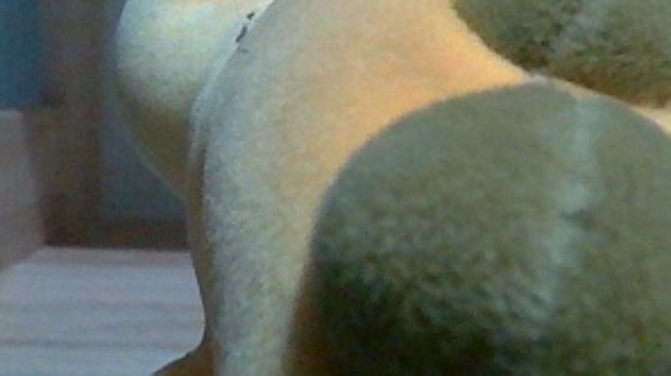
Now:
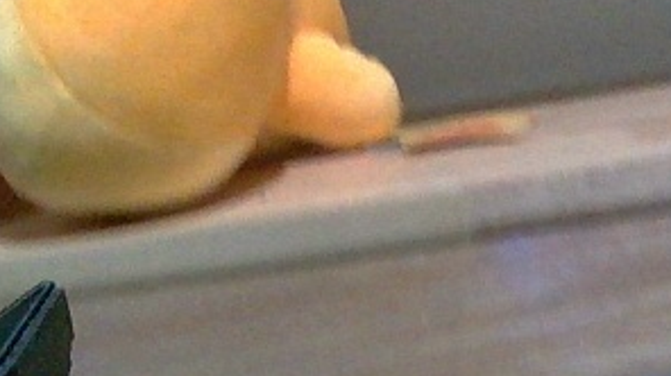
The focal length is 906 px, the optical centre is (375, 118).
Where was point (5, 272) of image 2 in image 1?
out of view
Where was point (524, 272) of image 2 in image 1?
out of view
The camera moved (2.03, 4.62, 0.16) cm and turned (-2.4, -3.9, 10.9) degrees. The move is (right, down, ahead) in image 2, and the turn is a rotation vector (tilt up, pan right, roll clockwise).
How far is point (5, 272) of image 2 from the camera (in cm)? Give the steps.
Match in image 1: out of view, so can't triangulate
Estimated depth ≈ 28.9 cm
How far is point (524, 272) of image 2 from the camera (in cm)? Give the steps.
Match in image 1: out of view, so can't triangulate
Estimated depth ≈ 28.0 cm
